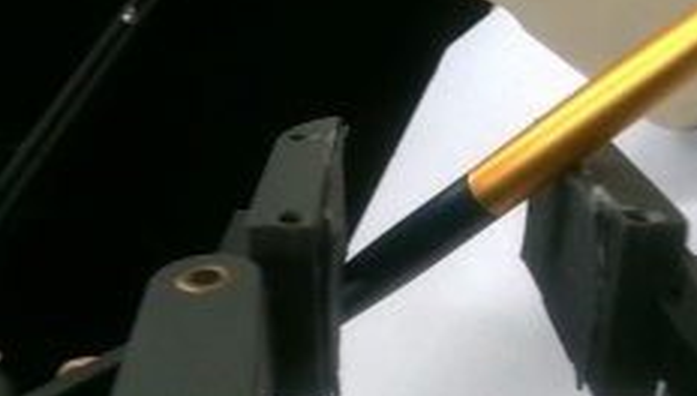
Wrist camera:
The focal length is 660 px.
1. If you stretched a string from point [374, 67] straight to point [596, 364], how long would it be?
1026 mm
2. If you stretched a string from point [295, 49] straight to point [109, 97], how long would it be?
290 mm
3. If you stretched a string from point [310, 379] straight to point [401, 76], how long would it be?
1036 mm
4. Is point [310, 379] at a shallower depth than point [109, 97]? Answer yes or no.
yes
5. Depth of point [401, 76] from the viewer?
1095 mm
